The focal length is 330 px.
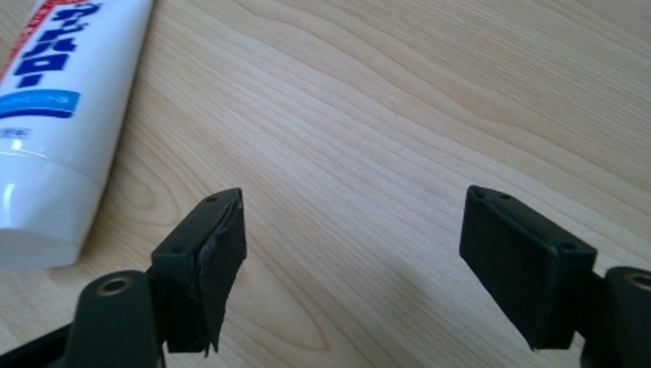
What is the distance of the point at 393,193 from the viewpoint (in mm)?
141

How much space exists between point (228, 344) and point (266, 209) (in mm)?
52

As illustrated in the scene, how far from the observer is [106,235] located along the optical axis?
0.134 metres

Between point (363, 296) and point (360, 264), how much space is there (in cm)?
1.2

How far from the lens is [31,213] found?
10.5 cm

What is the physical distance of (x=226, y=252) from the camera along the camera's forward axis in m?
0.078

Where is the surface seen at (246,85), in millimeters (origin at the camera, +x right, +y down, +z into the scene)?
(-39, -49, 166)

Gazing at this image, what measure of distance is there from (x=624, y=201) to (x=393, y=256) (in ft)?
0.333

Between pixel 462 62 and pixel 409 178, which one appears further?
pixel 462 62

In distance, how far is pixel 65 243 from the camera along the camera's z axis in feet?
0.371

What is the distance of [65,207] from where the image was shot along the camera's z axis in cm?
11.3

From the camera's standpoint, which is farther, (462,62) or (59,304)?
(462,62)

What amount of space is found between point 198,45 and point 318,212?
0.375 feet

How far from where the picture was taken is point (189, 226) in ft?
0.240

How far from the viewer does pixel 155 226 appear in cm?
13.6

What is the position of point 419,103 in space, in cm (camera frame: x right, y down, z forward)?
(4.6, -3.9, 16.0)

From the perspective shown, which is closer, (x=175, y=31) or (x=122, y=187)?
(x=122, y=187)
